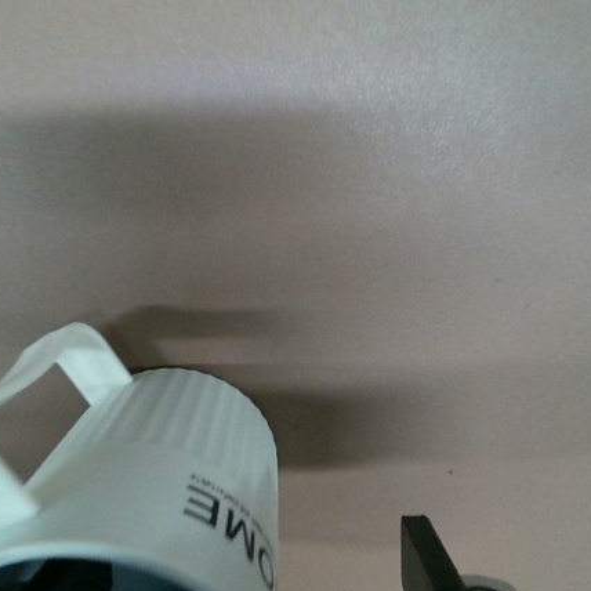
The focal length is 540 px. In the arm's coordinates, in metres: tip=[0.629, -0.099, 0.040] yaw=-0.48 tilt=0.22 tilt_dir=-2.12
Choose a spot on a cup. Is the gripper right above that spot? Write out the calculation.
Cup: at (158, 486)
Going straight down, the gripper lands at: (263, 458)
Gap right in the image ≈ -0.021 m
Gap up in the image ≈ 0.034 m (as if seen from straight overhead; perspective puts the point's pixel below the landing spot)
Image right, in the arm's axes = (cos(yaw), sin(yaw)) = (cos(-0.48), sin(-0.48)) = (0.887, -0.462)
Image up, in the arm's axes = (-sin(yaw), cos(yaw)) = (0.462, 0.887)
Move = gap right · image right + gap up · image up = -0.021 · (0.887, -0.462) + 0.034 · (0.462, 0.887) = (-0.003, 0.040) m
New position = tip + move = (0.629, -0.099) + (-0.003, 0.040) = (0.626, -0.059) m
Length of the move = √((-0.003)² + 0.040²) = 0.040 m
Lined up (within 0.02 m)? 0.040 ≥ 0.02, so no
